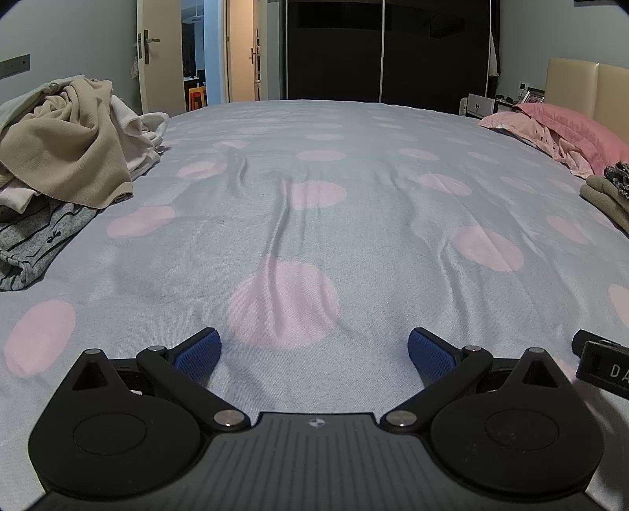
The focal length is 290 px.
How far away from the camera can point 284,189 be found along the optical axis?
1.002ft

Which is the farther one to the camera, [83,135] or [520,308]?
[83,135]

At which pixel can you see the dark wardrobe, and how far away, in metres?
[385, 51], 1.701 metres

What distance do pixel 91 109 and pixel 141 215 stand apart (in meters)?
0.187

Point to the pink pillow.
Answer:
(574, 134)

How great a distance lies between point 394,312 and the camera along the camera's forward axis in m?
0.162

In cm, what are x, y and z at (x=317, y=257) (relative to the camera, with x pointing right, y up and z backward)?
(-0.1, 0.6, -20.3)

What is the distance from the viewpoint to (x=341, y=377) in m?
0.128

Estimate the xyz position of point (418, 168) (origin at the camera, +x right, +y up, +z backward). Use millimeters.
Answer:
(143, 140, -391)

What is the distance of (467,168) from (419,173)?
0.125m

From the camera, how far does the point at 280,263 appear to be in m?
0.197

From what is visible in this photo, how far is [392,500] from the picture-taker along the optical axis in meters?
0.038

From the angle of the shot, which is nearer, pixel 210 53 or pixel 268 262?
pixel 268 262

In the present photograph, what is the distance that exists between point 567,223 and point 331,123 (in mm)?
555

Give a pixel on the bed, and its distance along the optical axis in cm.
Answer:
(354, 220), 25.2 cm

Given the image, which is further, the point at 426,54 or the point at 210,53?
the point at 210,53

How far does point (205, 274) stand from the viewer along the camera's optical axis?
7.46 inches

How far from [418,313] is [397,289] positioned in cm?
2.3

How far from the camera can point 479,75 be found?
1706 mm

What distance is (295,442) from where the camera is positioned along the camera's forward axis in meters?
0.054
